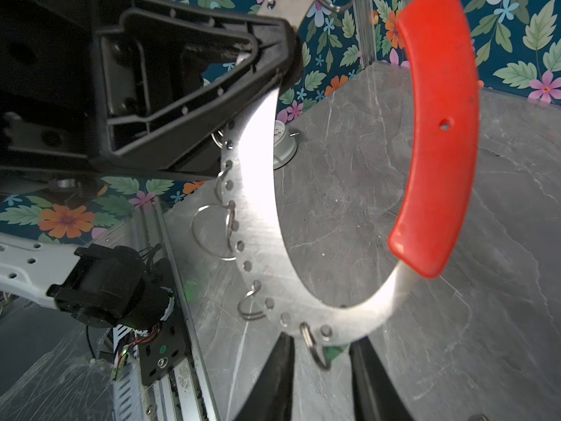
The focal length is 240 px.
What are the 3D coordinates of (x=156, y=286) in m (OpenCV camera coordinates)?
(-0.194, 0.114, 0.434)

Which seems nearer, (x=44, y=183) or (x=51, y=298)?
(x=44, y=183)

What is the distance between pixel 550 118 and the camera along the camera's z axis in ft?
1.136

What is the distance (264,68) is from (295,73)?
13mm

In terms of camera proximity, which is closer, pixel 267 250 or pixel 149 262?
pixel 267 250

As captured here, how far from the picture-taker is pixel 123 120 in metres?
0.098

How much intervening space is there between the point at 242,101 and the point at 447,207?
0.080 metres

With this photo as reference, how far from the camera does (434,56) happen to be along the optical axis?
6.3 centimetres

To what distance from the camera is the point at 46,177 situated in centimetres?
11.1

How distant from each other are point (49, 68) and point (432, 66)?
0.426 feet

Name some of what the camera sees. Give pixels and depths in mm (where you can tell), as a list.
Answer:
- keyring (258, 217)
- green tag (334, 353): 84 mm

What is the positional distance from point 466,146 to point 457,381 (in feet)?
0.957

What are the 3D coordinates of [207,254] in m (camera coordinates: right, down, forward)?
(-0.132, 0.077, 0.493)

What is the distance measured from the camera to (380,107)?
0.544 meters

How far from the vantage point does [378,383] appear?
6.4 cm

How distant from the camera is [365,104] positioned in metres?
0.574

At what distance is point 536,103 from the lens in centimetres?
37.5

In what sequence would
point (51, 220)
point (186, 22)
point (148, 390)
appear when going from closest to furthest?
point (186, 22) → point (148, 390) → point (51, 220)
